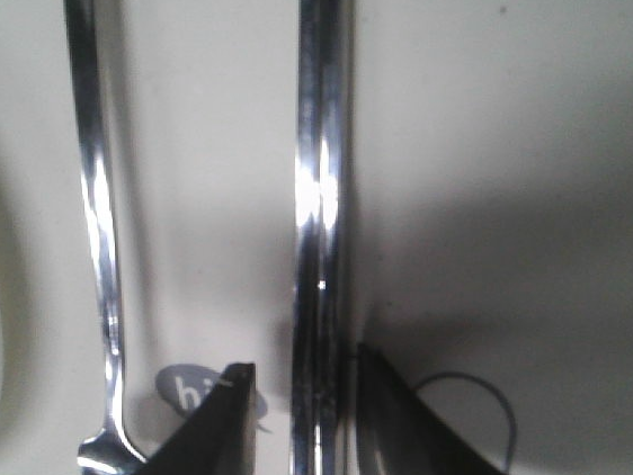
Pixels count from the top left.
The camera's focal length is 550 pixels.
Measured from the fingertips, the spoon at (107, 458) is 6.3 cm away.
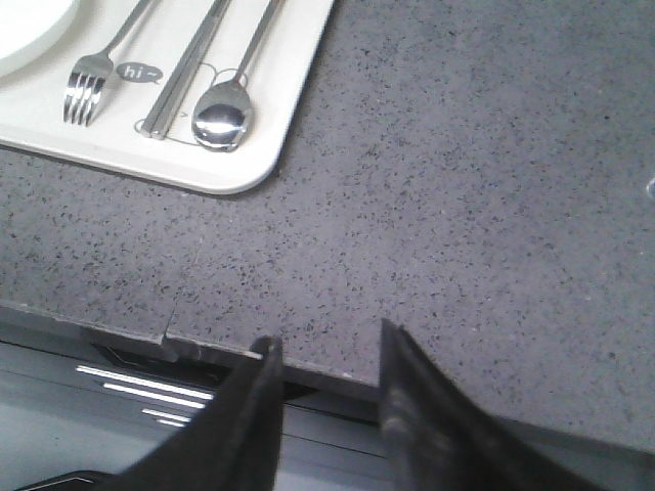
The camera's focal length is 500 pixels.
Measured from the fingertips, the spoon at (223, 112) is 24.8 cm away.
